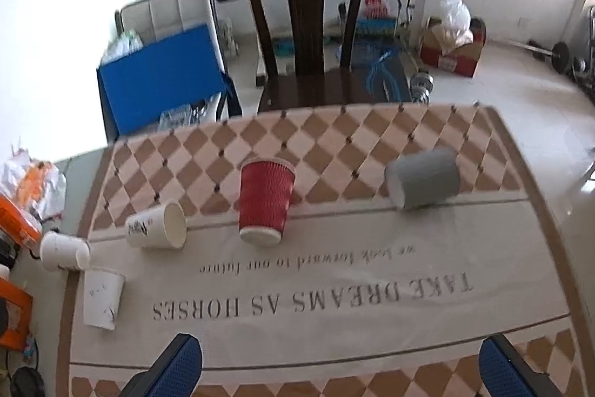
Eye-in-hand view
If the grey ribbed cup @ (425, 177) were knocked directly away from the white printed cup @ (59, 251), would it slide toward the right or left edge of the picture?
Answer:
right
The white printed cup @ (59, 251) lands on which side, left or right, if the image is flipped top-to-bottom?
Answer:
left
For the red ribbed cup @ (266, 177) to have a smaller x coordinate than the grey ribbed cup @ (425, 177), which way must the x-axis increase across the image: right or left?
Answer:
right
